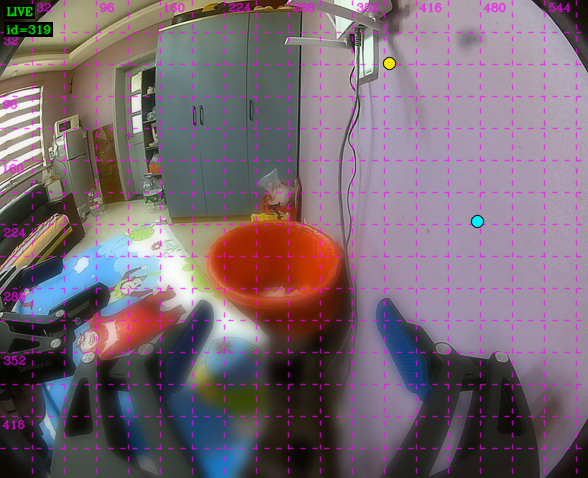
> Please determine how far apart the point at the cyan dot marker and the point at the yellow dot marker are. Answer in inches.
8.2 inches.
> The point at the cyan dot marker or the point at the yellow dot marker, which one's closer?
The point at the cyan dot marker.
